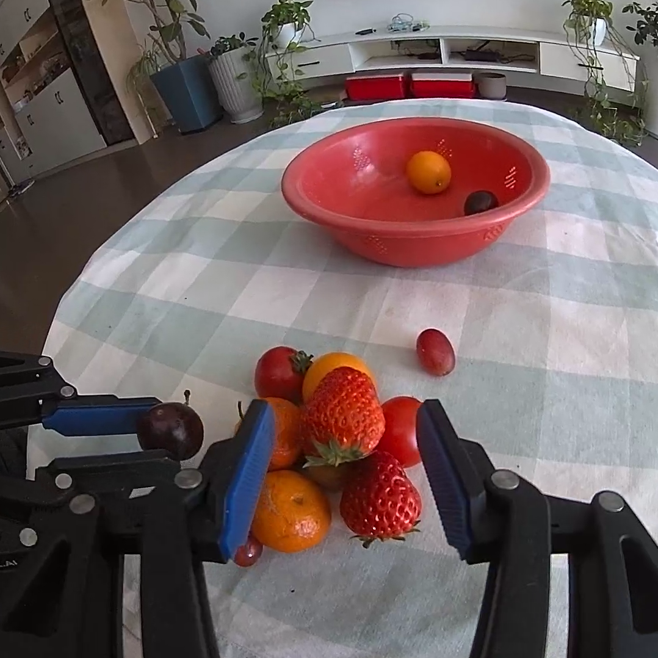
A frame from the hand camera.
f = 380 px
Question: On screen, must the large strawberry at pixel (342, 414) move down or up to reach the orange fruit at pixel (292, 519)?
Answer: down

Question: Would a robot that picked up the red bowl at pixel (346, 183) and carried it to the orange fruit at pixel (292, 519) need to move it farther from the camera or closer to the camera?
Answer: closer

Question: How do I get the red bowl at pixel (346, 183) to the location of the large strawberry at pixel (342, 414)? Answer in camera directions: left/right, up/down, forward/back.
Answer: 0.4 cm left, 15.4 cm down, 17.9 cm back

Question: Is a gripper opening of 6 cm wide enough to fit around the large strawberry at pixel (342, 414)? True or false?
Answer: true

